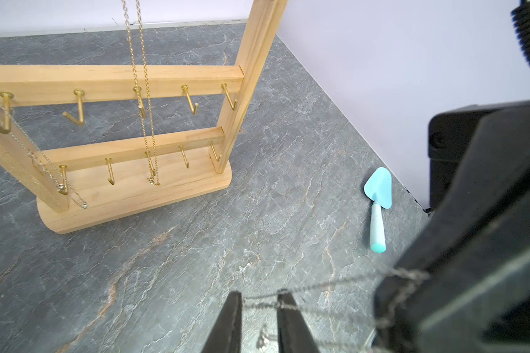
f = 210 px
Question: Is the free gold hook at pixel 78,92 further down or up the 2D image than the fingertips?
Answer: In the 2D image, the free gold hook at pixel 78,92 appears further up.

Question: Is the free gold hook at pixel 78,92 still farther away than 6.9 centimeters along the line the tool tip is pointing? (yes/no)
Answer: Yes.

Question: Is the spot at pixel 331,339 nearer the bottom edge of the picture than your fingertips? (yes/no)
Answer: Yes.

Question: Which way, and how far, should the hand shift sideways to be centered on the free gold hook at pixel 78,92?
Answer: Looks like 135 millimeters to the left.

